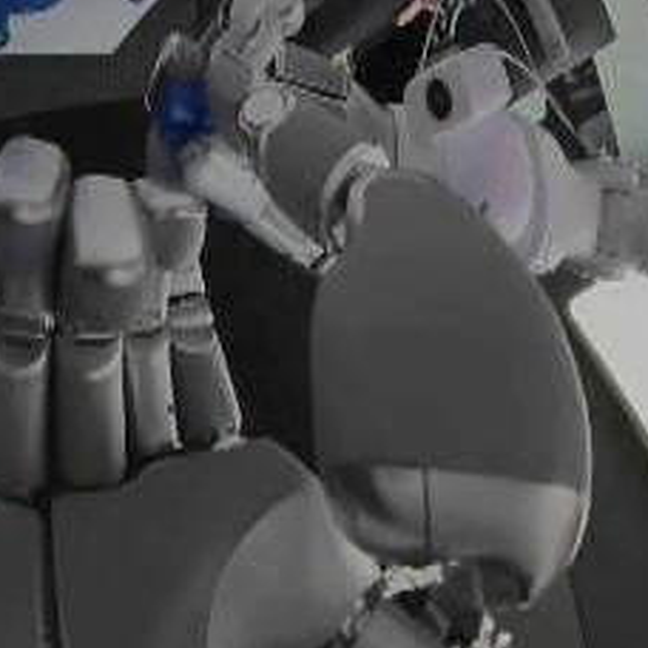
Depth to point (282, 288), please. I need it in centimeters. 170.8 cm.
the depth at point (237, 311) (centimeters)? 134.2 cm.
Find the depth of point (18, 103). I need it in centimeters. 25.0 cm.
How far is point (58, 24) from where the picture was taken (centimeters)? 19.3 cm.
Report the depth value at point (38, 29). I need it in centimeters. 18.2 cm.
